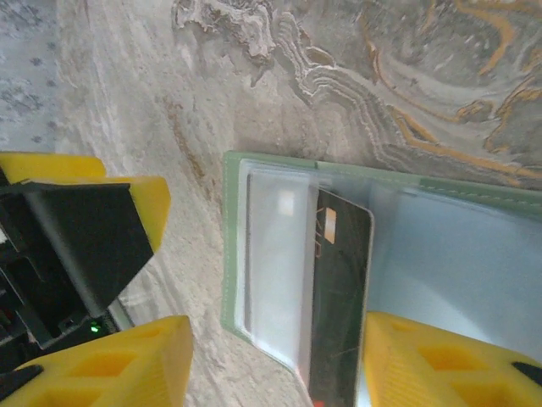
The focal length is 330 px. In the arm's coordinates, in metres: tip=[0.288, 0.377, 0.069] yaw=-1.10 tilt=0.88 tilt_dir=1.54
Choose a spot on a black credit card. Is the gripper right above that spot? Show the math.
Black credit card: pixel (340, 297)
Going straight down, the gripper lands at: (351, 295)
Error right in the image: about -0.004 m
Error up in the image: about -0.002 m
Image right, in the arm's axes = (cos(yaw), sin(yaw)) = (cos(-1.10), sin(-1.10)) = (0.454, -0.891)
Image up, in the arm's axes = (-sin(yaw), cos(yaw)) = (0.891, 0.454)
Move = error right * image right + error up * image up = -0.004 * (0.454, -0.891) + (-0.002) * (0.891, 0.454) = (-0.004, 0.003) m
Goal = tip + move = (0.288, 0.377) + (-0.004, 0.003) = (0.284, 0.380) m
Distance to move = sqrt((-0.004)^2 + 0.003^2) = 0.005 m
Lined up (within 0.02 m)? 0.005 < 0.02, so yes
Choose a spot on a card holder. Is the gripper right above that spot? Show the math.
Card holder: pixel (233, 255)
Going straight down, the gripper lands at: (351, 295)
Error right in the image: about -0.089 m
Error up in the image: about -0.001 m
Image right, in the arm's axes = (cos(yaw), sin(yaw)) = (cos(-1.10), sin(-1.10)) = (0.454, -0.891)
Image up, in the arm's axes = (-sin(yaw), cos(yaw)) = (0.891, 0.454)
Move = error right * image right + error up * image up = -0.089 * (0.454, -0.891) + (-0.001) * (0.891, 0.454) = (-0.041, 0.079) m
Goal = tip + move = (0.288, 0.377) + (-0.041, 0.079) = (0.247, 0.456) m
Distance to move = sqrt((-0.041)^2 + 0.079^2) = 0.089 m
Lined up (within 0.02 m)? 0.089 >= 0.02, so no
